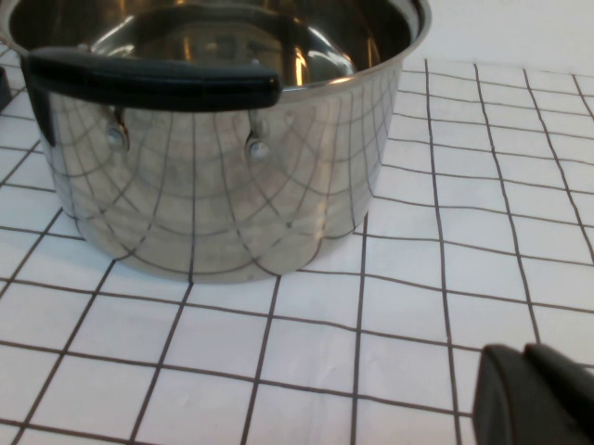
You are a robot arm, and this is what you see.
Q1. The point at <303, 366> closer than the point at <272, 96>?
A1. No

Q2. Measure how far the point at <85, 231> and the point at <212, 397> are from each other. A rough figure will do.
A2. 5 inches

Q3. Compared with the point at <85, 231>, is the point at <188, 158> closer to the camera?
A3. Yes

Q4. what is distance of the point at <558, 67> to the camera
A rough figure will do.
A4. 20 inches

